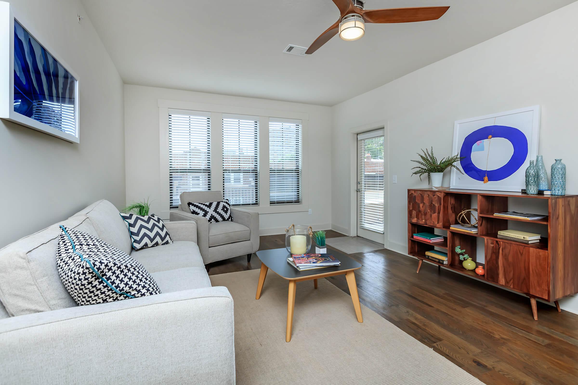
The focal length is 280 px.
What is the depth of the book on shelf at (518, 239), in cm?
235.0
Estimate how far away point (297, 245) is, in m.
2.43
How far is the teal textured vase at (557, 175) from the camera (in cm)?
225.8
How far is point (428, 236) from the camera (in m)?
3.29
